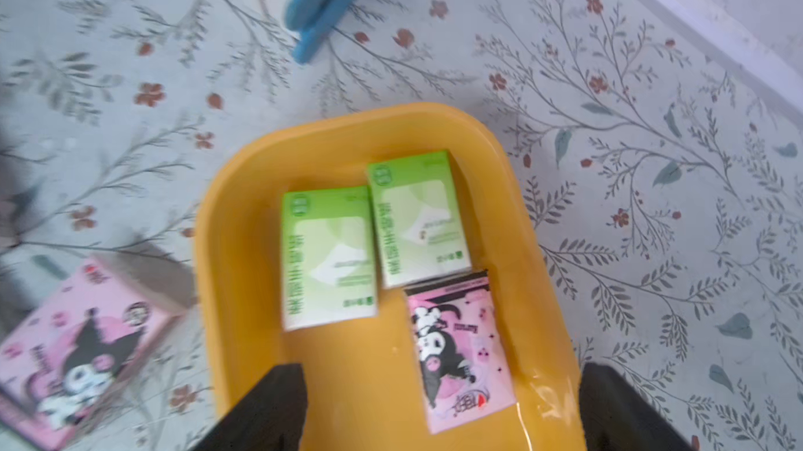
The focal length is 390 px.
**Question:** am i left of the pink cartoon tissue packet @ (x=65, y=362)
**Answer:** nope

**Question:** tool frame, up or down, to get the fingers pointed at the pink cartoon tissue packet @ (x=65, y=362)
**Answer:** down

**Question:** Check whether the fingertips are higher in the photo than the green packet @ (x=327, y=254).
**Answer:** nope

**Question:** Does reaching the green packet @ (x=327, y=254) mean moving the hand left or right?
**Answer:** left

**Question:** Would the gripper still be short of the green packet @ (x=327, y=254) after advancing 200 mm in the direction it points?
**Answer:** nope

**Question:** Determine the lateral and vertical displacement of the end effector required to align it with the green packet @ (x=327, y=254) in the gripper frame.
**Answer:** left by 67 mm, down by 53 mm

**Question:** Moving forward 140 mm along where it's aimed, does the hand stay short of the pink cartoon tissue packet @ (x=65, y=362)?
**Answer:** nope

